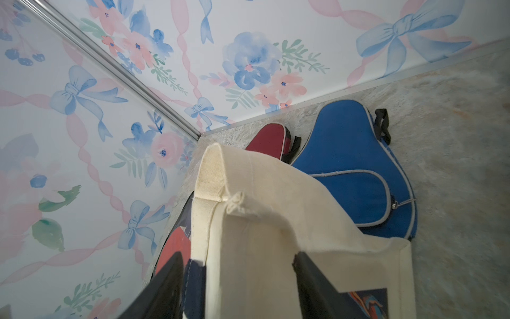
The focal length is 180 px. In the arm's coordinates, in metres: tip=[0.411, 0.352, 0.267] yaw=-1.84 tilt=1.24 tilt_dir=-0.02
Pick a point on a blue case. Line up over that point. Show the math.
Blue case: pixel (351, 161)
Where the gripper would land: (245, 261)
Offset right in the picture ≈ 0.069 m
Offset up in the picture ≈ 0.174 m
Picture right, in the arm's axes = (cos(yaw), sin(yaw)) = (cos(-1.84), sin(-1.84)) = (-0.266, -0.964)
Picture up, in the arm's axes = (-sin(yaw), cos(yaw)) = (0.964, -0.266)
Move = offset right × picture right + offset up × picture up = 0.069 × (-0.266, -0.964) + 0.174 × (0.964, -0.266) = (0.149, -0.113) m
Target = tip + move = (0.411, 0.352) + (0.149, -0.113) = (0.560, 0.239) m
Distance to move = √(0.149² + (-0.113)²) = 0.187 m
Lined up before the move (within 0.02 m)? 0.187 ≥ 0.02, so no
